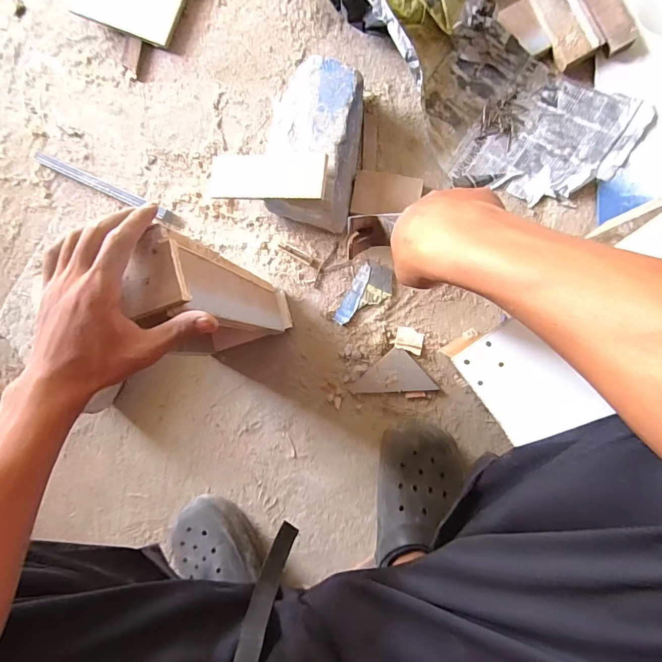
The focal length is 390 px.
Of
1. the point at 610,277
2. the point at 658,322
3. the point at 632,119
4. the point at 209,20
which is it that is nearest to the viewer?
the point at 658,322

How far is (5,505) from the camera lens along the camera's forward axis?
259 mm

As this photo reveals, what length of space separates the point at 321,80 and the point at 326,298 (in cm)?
29.2

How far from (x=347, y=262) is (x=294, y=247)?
85 millimetres

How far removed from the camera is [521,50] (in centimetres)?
52.3

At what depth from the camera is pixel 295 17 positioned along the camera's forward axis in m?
0.609

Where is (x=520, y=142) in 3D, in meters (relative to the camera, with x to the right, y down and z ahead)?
(0.265, -0.264, 0.550)

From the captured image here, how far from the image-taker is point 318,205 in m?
0.523

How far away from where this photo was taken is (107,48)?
661mm

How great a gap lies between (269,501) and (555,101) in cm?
70.5

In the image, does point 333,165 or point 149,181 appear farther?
point 149,181

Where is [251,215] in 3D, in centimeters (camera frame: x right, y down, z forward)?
(-12.5, -18.1, 61.4)

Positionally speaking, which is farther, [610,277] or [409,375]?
[409,375]

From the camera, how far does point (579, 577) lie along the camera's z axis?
7.93 inches

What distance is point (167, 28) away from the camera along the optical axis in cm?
63.1

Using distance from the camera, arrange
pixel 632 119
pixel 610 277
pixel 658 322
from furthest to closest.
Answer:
pixel 632 119
pixel 610 277
pixel 658 322

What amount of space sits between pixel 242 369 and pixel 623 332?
0.530 m

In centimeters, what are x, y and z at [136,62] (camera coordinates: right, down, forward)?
(-31.7, -43.9, 64.4)

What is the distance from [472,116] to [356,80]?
6.76 inches

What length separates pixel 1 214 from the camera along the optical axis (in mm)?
687

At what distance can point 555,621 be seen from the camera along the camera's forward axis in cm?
21.1

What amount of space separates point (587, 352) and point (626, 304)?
2.4 cm

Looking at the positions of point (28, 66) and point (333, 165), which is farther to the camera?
point (28, 66)
